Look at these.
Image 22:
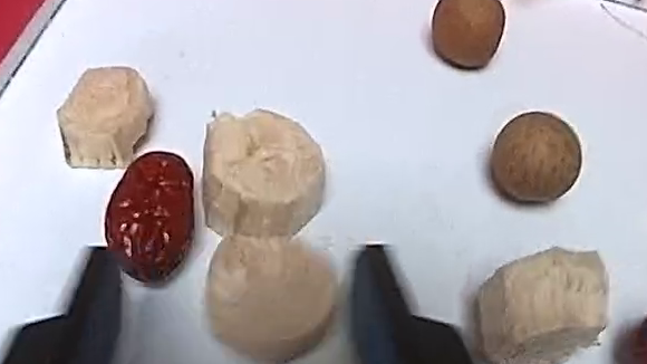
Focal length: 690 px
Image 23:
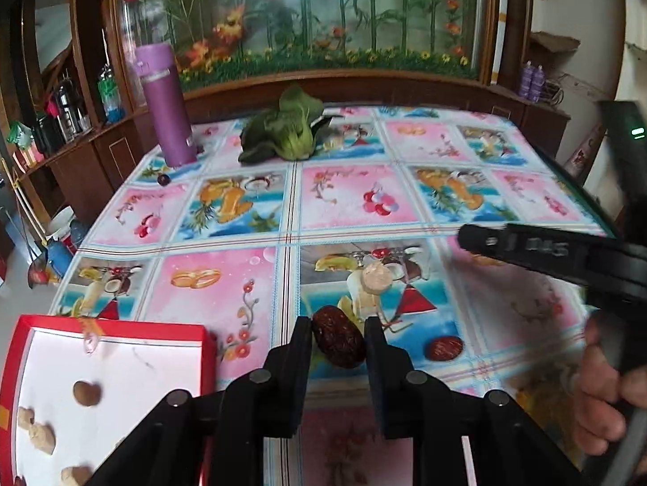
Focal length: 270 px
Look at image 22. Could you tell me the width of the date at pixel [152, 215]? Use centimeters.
1.9 cm
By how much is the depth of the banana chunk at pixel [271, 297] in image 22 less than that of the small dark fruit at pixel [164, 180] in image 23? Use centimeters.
21.3 cm
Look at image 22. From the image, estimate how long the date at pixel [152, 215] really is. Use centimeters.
2.9 cm
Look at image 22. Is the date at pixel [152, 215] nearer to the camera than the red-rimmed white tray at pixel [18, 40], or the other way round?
the date
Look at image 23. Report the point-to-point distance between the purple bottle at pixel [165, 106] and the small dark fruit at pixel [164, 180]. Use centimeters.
12.1 cm
